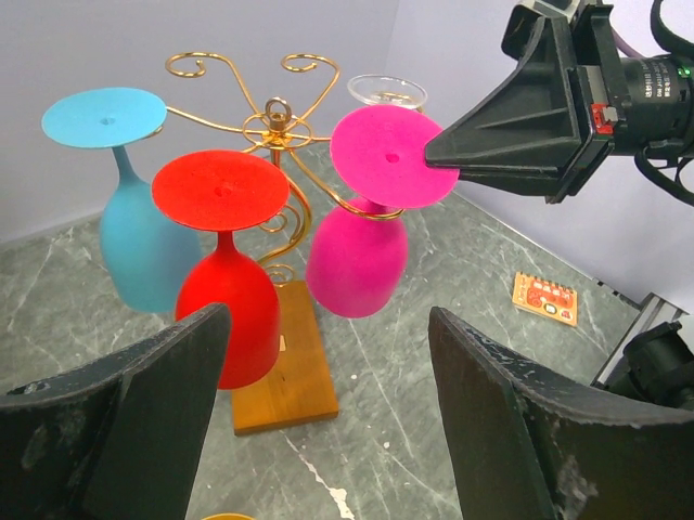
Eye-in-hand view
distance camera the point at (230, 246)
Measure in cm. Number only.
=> 27.5
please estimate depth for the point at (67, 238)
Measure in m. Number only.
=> 0.652
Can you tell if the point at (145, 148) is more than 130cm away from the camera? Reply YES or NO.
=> NO
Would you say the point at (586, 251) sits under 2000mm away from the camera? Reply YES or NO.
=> YES
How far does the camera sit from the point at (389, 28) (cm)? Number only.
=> 91.7
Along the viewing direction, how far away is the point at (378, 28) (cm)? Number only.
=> 89.6
